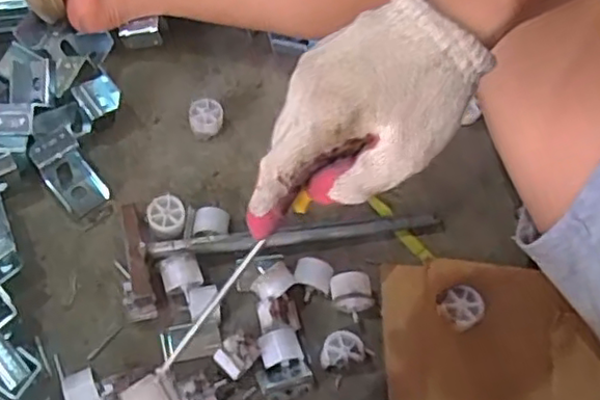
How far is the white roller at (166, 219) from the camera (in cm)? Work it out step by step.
Edges: (165, 193), (165, 240)
Real span: about 4.4 cm
Span in pixels = 240 - 193 = 47 px
Focal length: about 660 px
Distance from the camera = focal length * real span / span in pixels = 660 * 4.4 / 47 = 61.8 cm
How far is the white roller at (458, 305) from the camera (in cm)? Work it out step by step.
Edges: (445, 289), (477, 324)
Real span: about 4.1 cm
Span in pixels = sqrt((477 - 445)^2 + (324 - 289)^2) = 47 px
Distance from the camera = focal length * real span / span in pixels = 660 * 4.1 / 47 = 57.6 cm
